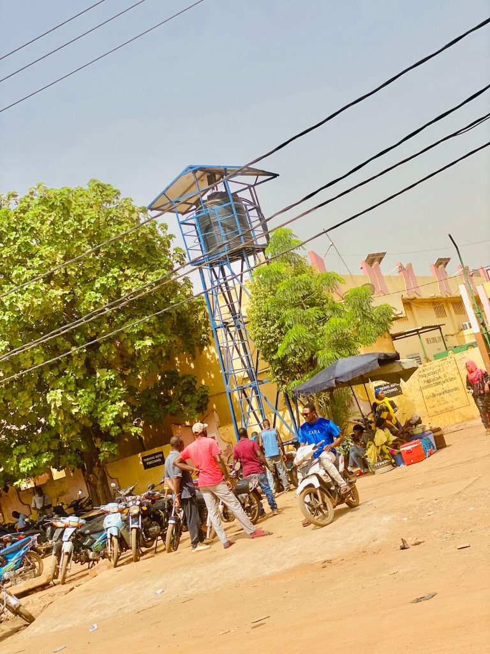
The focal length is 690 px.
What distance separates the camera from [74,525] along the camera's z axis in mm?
12320

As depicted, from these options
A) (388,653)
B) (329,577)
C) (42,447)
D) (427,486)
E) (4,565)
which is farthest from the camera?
(42,447)

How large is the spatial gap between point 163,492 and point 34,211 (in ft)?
38.3

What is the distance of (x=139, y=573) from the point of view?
10.4m

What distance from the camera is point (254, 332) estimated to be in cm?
2162

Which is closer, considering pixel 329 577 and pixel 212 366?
pixel 329 577

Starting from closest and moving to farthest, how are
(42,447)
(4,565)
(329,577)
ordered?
(329,577) → (4,565) → (42,447)

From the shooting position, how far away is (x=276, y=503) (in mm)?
13344

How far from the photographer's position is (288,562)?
8.06 metres

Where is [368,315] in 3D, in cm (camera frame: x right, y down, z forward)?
(379, -36, 2112)

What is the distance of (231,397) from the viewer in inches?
968

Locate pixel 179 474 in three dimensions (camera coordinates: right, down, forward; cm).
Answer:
(-106, 238, 1112)

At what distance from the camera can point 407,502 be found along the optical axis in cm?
907

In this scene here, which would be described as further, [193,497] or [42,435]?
[42,435]

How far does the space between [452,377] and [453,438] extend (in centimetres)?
322

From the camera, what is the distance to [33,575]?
13086 millimetres

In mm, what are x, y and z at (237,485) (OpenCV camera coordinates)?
(-136, 2691, 11734)

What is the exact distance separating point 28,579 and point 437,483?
308 inches

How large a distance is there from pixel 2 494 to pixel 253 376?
1203 centimetres

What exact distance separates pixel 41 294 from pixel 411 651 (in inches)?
742

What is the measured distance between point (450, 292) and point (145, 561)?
32316 millimetres

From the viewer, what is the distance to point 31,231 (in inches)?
874

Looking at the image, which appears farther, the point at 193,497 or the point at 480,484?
the point at 193,497
